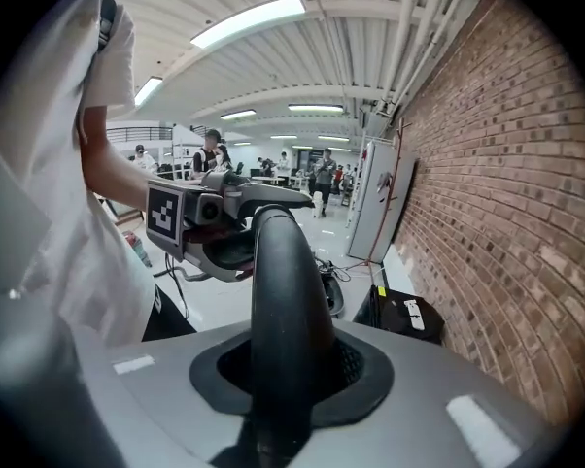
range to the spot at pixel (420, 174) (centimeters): 121.9
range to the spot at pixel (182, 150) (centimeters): 335.4
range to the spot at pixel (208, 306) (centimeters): 102.2
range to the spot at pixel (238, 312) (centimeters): 102.5
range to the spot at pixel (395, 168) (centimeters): 113.4
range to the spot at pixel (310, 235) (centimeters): 252.1
